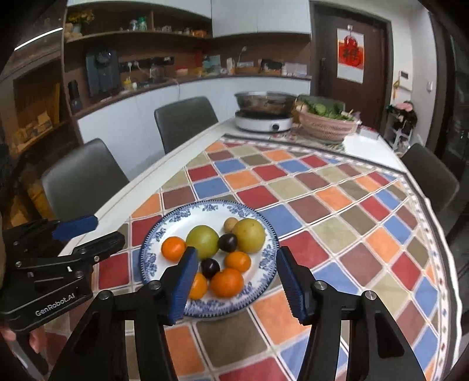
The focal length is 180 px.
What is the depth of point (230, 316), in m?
0.192
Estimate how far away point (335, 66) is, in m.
1.411
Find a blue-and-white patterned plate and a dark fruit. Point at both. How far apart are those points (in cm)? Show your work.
Blue-and-white patterned plate: pixel (212, 213), depth ≈ 32.6 cm
Dark fruit: pixel (228, 241), depth ≈ 23.5 cm
Gap in the image plane ≈ 4.6 cm
Depth gap = 32.6 - 23.5 = 9.1 cm
Total distance = sqrt(gap in the image plane^2 + depth gap^2) = sqrt(4.6^2 + 9.1^2) = 10.2 cm
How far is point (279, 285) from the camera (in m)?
0.223
